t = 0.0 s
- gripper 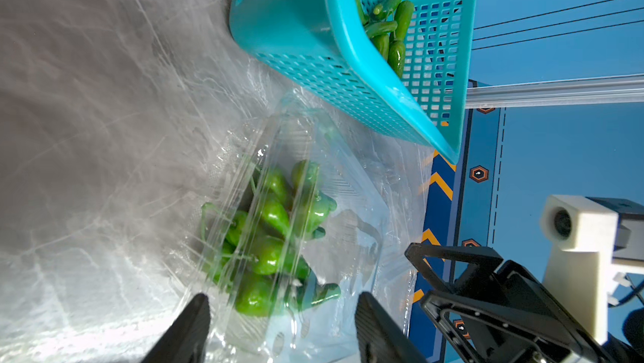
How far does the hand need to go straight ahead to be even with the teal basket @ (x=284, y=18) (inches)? 2.8
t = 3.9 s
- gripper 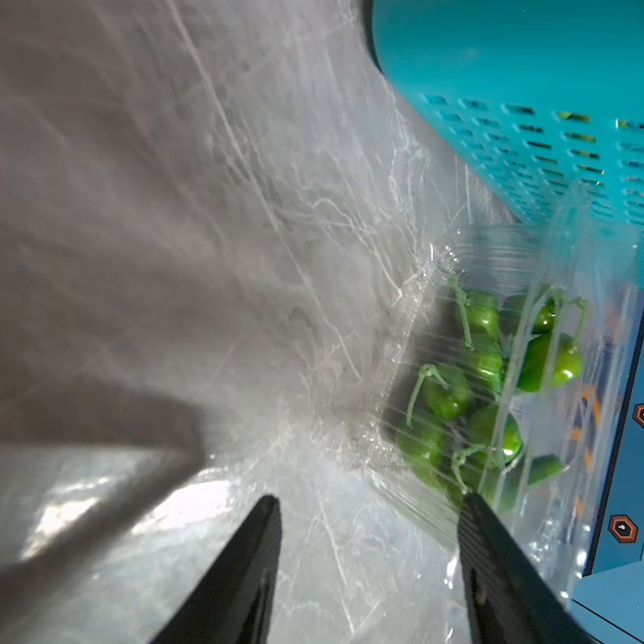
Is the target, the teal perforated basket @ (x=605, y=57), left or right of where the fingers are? right
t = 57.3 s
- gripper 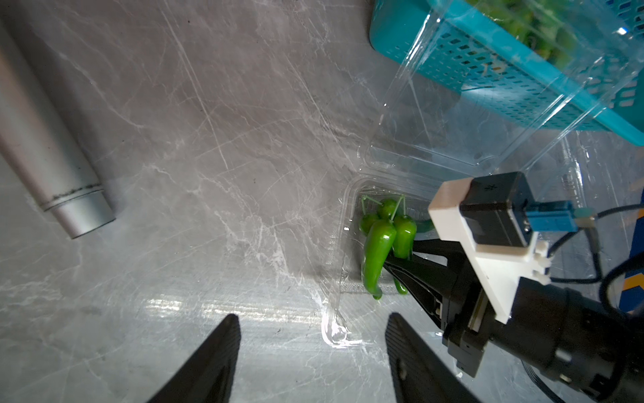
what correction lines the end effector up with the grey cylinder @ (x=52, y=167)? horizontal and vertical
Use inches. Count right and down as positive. (-6.1, -1.7)
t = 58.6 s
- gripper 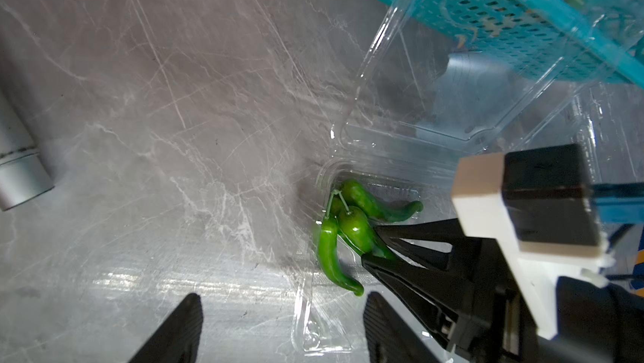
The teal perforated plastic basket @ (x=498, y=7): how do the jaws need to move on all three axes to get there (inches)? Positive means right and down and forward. (6.1, -3.9, 5.8)
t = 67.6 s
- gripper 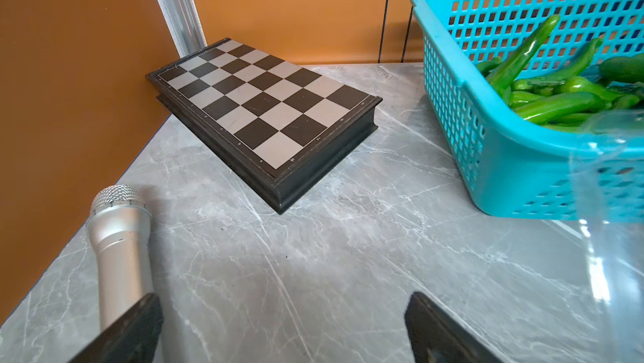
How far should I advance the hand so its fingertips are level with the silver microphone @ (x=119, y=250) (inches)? 3.1
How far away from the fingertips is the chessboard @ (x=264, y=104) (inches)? 9.0
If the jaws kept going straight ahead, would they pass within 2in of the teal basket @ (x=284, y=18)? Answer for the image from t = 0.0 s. Nope.
